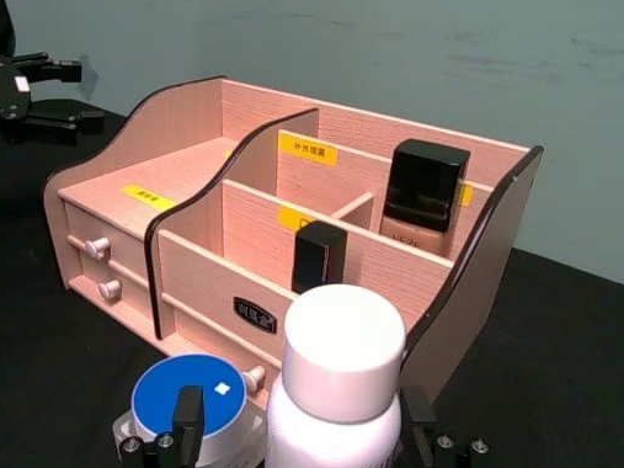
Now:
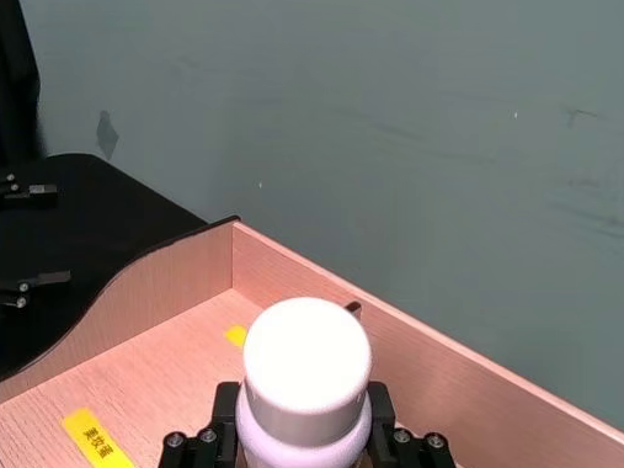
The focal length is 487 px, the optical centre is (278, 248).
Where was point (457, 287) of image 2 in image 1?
hidden
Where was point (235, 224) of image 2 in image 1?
[223, 80]
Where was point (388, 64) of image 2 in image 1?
out of view
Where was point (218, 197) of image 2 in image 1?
hidden
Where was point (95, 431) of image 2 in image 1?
[144, 192]
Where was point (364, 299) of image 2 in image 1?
[323, 104]
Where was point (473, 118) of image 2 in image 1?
[390, 2]
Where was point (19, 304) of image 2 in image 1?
[71, 127]
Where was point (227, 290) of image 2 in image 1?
[219, 136]
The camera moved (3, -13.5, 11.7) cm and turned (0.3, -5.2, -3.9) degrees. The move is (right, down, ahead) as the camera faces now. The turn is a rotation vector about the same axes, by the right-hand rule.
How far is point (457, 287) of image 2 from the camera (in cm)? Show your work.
Same point in image 1: hidden, so can't triangulate
Estimated depth ≈ 39.5 cm
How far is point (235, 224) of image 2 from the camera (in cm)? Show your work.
Same point in image 1: (223, 80)
Lens distortion: small
Without the rotation = (223, 80) rotated by (-0.3, 5.2, 3.9) degrees = (279, 82)
Disparity in y = 82 - 224 = -142 px
Pixels from centre = 82 - 248 = -166 px
Depth = (focal length * move down - pixels from centre * move ahead) / disparity = (487 * (-13.5) - (-166) * 11.7) / (-142) = (-6574.5 - (-1942.2)) / (-142) = -4632.3 / (-142) = 32.6 cm
